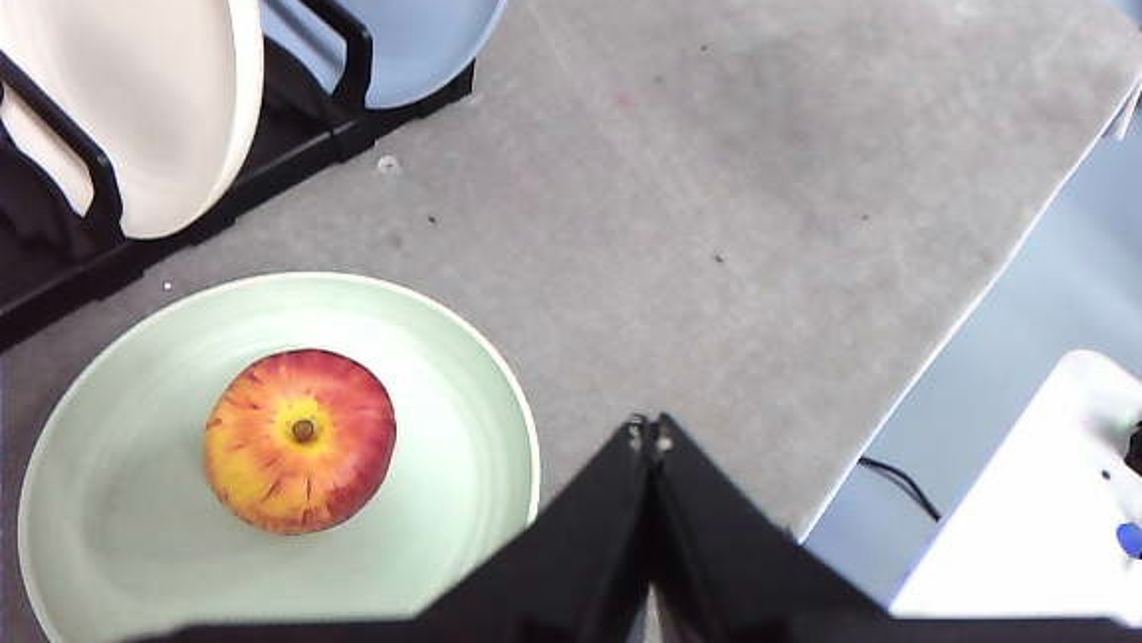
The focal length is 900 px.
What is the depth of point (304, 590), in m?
0.366
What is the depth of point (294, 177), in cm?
48.1
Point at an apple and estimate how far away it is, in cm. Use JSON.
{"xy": [302, 429], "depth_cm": 33.9}
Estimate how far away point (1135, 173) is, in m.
2.114
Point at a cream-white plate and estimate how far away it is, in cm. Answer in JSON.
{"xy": [129, 18], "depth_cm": 40.5}
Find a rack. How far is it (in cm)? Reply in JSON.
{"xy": [64, 260], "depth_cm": 40.8}
